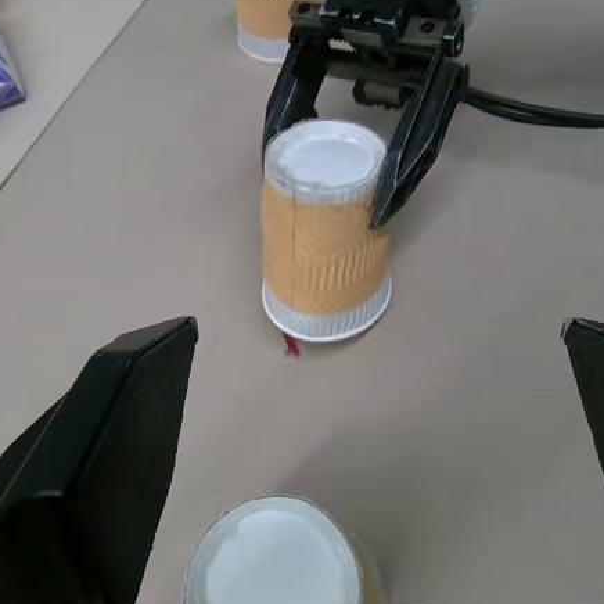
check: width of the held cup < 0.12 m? Yes.
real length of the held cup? 0.105 m.
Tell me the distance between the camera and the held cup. 0.237 m.
